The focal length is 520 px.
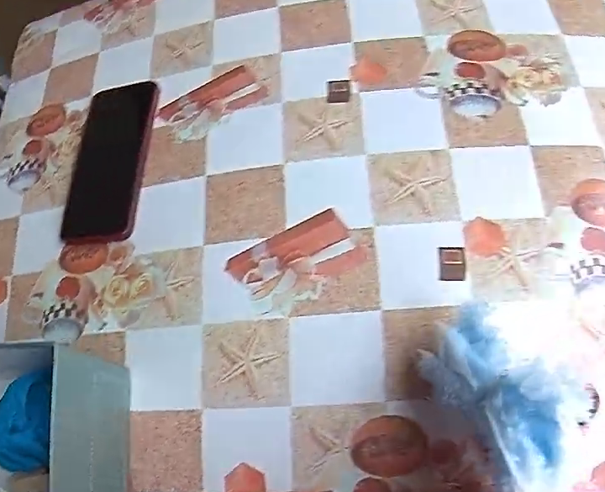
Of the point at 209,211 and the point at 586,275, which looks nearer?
the point at 586,275

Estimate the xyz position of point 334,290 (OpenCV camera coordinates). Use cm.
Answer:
(2.3, 3.1, 36.8)

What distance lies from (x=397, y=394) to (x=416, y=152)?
0.186 meters

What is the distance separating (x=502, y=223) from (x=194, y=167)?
250 mm

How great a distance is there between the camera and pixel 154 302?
392 mm

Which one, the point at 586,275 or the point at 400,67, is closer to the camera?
the point at 586,275

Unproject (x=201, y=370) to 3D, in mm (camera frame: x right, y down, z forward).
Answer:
(-74, 90, 365)

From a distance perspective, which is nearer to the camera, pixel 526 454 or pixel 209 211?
pixel 526 454

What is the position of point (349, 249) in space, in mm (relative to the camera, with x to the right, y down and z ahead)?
(34, 2, 378)

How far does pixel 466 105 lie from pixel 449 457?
10.81 inches

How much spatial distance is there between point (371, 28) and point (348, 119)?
109 mm

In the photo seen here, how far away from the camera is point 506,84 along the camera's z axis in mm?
406

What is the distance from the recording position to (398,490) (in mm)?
310

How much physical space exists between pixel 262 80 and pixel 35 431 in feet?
1.124

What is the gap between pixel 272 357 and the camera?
358mm

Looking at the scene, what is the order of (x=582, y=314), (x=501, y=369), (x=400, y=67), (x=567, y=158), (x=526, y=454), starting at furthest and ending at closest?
(x=400, y=67) > (x=567, y=158) > (x=582, y=314) > (x=501, y=369) > (x=526, y=454)

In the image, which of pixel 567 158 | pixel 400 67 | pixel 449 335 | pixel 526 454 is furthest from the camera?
pixel 400 67

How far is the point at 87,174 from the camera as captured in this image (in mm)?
441

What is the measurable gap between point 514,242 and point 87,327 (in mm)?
339

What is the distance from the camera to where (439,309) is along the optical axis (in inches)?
13.74

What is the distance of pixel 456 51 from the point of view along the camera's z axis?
1.400ft

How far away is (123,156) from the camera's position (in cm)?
44.0

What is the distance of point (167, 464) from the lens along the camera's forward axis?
13.50 inches
